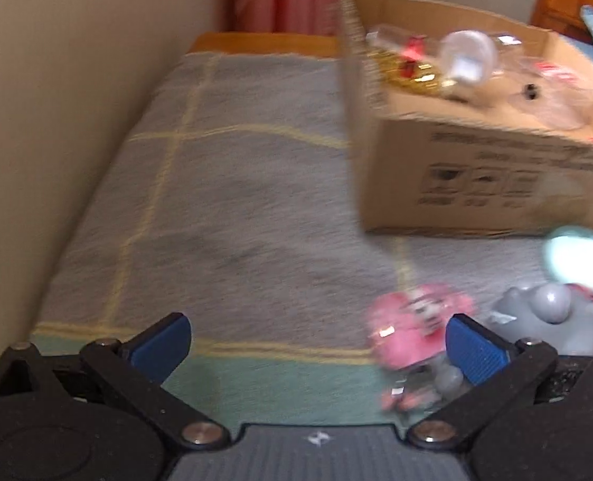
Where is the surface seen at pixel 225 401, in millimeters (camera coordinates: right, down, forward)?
(-30, 68, 155)

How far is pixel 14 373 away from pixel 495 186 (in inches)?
8.53

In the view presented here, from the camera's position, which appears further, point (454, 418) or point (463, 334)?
point (463, 334)

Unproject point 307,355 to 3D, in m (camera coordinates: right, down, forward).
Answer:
(0.005, 0.051, 0.170)

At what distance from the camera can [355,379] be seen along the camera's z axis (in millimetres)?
165

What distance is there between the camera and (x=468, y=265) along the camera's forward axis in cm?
20.5

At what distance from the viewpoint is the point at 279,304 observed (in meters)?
0.19

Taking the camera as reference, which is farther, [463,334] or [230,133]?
[230,133]

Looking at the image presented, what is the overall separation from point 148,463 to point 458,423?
5.4 centimetres

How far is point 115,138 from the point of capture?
26.8cm

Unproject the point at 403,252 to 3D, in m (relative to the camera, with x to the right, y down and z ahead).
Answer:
(0.058, 0.007, 0.209)

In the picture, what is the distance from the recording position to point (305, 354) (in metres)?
0.17

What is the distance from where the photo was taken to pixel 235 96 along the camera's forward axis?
29.6 centimetres

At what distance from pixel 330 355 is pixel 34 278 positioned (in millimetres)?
160

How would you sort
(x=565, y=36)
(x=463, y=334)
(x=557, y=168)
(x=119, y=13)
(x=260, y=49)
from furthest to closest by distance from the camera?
(x=565, y=36)
(x=260, y=49)
(x=119, y=13)
(x=557, y=168)
(x=463, y=334)

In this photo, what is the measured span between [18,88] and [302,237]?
0.563ft

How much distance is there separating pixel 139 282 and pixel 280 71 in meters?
0.23

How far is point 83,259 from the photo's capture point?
197 millimetres

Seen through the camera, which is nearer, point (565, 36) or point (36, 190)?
point (36, 190)

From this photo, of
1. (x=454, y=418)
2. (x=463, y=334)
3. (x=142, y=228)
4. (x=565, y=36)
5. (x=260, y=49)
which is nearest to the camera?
(x=454, y=418)

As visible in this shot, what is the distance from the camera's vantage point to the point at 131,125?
293mm

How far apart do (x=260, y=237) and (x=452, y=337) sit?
0.12 m

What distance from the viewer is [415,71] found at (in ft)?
0.91
